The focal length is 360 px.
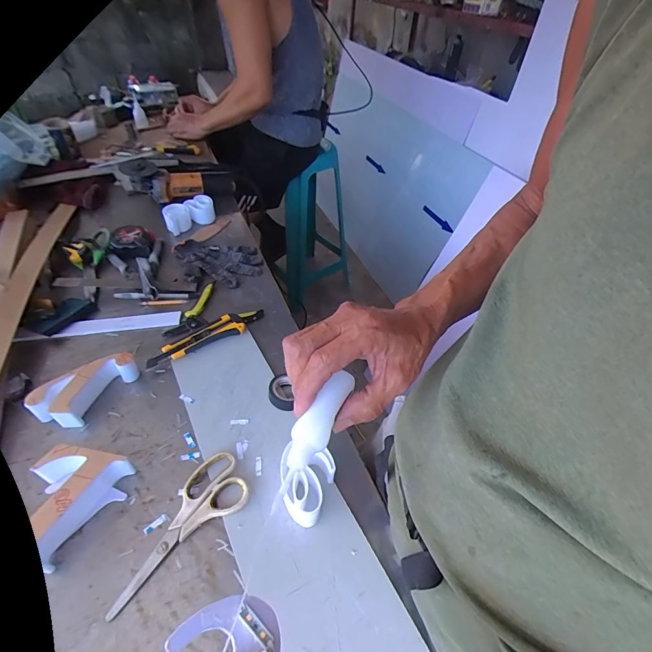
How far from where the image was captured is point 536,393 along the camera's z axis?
0.783 ft

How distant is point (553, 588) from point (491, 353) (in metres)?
0.147

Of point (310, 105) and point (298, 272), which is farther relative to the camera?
point (298, 272)

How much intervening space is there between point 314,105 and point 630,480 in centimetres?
134.6

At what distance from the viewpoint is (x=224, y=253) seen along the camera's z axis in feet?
2.642

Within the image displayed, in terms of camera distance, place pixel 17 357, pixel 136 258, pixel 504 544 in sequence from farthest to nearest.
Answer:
pixel 136 258 → pixel 17 357 → pixel 504 544

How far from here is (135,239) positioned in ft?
2.528

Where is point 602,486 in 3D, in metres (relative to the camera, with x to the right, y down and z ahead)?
(0.155, 0.090, 0.204)

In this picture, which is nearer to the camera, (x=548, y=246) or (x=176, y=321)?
(x=548, y=246)

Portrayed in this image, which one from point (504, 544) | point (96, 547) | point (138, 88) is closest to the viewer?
point (504, 544)

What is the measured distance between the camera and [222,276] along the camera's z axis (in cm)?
75.2

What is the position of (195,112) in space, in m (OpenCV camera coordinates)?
(-0.442, -0.722, 1.228)

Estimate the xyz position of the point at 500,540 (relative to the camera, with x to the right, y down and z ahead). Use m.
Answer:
(0.109, 0.134, 0.227)

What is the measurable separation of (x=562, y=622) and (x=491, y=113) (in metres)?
1.457

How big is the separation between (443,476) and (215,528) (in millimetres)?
297

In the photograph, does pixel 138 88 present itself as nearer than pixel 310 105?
No

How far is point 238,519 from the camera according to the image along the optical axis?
1.424 feet

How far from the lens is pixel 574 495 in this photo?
21.0 centimetres

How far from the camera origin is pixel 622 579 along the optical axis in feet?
0.619

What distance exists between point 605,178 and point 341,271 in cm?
171.3

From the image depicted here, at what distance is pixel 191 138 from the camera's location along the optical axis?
1.168 metres

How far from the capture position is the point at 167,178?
0.914 meters

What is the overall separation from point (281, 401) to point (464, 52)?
1.867m
